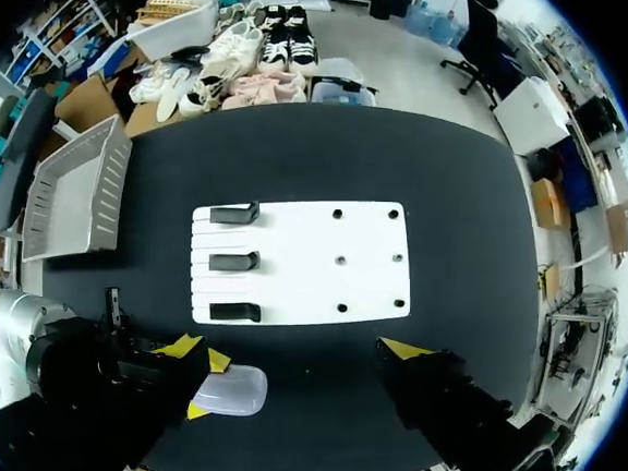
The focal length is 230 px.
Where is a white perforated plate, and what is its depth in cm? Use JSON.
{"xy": [301, 282], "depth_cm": 29.1}
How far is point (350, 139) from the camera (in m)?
0.32
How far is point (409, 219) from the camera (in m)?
0.30
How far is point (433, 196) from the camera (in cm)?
30.7
